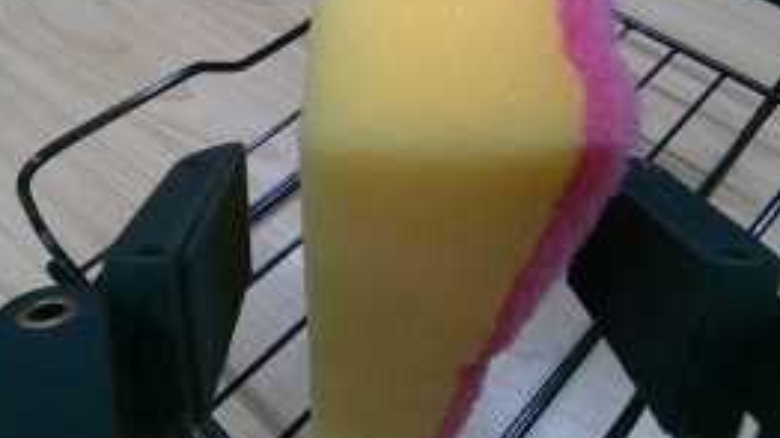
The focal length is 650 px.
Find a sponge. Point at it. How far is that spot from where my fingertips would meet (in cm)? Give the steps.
Where the fingertips would meet: at (410, 210), depth ≈ 11.2 cm
Sponge: at (468, 129), depth ≈ 5.5 cm
Ahead = object depth − fingertip depth = 5.5 − 11.2 = -5.7 cm
Right of the fingertips ≈ 0.1 cm
Down from the fingertips ≈ -1.0 cm
Distance = √(ahead² + right² + down²) = √((-5.7)² + 0.1² + (-1.0)²) = 5.8 cm
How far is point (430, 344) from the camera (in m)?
0.072
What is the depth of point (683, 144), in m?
0.240
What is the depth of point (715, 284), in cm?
7.2
